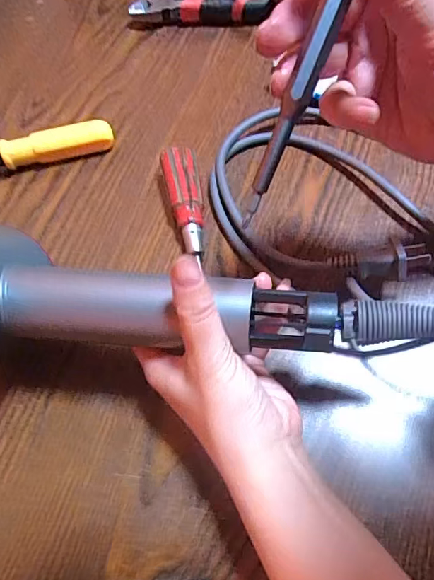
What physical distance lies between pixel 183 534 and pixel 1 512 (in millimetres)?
106

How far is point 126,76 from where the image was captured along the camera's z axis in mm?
409

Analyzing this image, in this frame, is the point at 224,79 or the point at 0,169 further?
the point at 224,79

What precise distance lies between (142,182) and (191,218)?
0.066 m

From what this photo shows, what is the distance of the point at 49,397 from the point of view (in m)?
0.275

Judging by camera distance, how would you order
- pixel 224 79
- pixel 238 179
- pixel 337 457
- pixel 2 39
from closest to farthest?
pixel 337 457 < pixel 238 179 < pixel 224 79 < pixel 2 39

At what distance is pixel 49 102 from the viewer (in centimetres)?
39.8

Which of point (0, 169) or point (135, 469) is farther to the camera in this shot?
point (0, 169)

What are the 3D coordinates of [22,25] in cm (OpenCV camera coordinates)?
(-17.6, -23.7, 45.3)

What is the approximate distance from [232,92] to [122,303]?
24.2 cm

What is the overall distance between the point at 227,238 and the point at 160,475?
0.166 m

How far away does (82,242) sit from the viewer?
331 mm

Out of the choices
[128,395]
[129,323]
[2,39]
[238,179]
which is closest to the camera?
[129,323]

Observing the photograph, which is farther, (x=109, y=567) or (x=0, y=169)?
(x=0, y=169)

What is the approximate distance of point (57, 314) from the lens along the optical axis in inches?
9.06

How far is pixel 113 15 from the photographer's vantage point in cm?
44.3

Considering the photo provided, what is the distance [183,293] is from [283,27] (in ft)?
0.345

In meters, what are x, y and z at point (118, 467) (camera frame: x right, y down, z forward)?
(-0.058, 0.106, 0.253)

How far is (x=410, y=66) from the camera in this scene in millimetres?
190

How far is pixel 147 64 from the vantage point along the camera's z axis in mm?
415

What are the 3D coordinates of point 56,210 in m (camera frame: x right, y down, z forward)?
(-0.117, -0.056, 0.346)

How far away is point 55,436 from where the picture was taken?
265 mm

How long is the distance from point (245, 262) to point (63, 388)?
0.473ft
